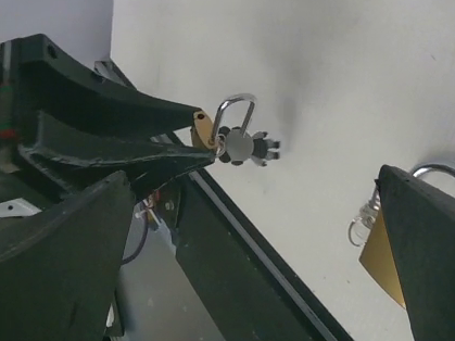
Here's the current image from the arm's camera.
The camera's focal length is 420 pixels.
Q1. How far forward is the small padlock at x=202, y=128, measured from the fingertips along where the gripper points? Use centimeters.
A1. About 10.1 cm along the axis.

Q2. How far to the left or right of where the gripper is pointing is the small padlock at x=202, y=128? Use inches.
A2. 1.5 in left, more or less.

